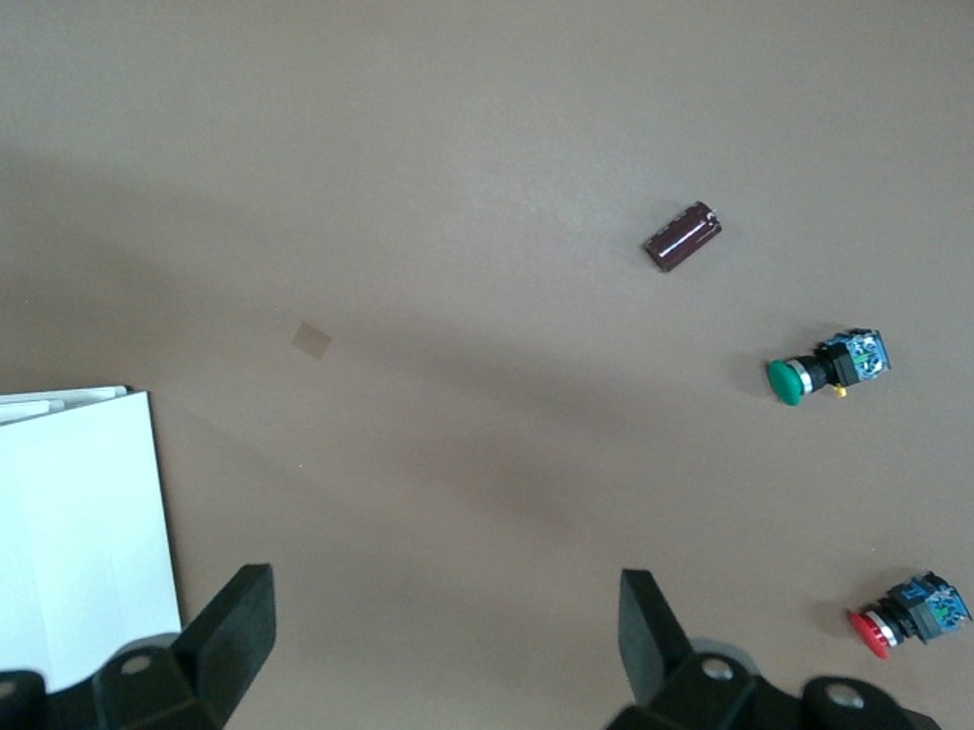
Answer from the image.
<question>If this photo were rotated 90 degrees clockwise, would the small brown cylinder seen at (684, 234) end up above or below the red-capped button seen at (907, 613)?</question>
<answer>Above.</answer>
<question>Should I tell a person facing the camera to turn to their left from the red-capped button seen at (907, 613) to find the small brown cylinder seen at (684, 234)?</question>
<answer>No.</answer>
